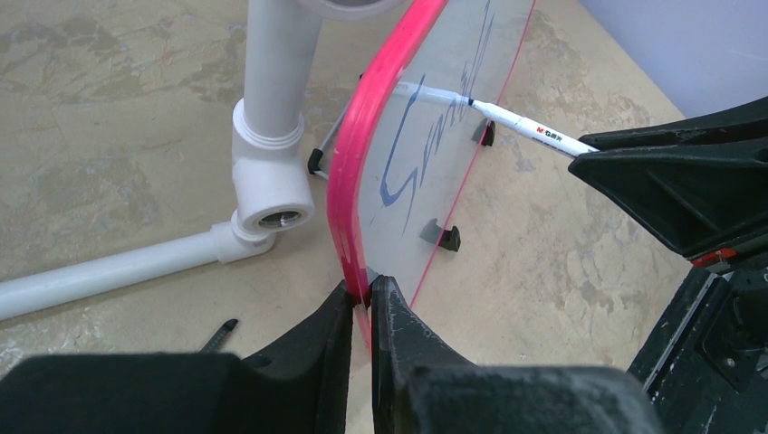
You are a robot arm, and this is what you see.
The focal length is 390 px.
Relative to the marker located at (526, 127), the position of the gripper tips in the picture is lower.
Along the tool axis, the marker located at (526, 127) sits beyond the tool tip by 10.0 cm.
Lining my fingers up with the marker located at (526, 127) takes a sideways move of 8.4 cm to the right.
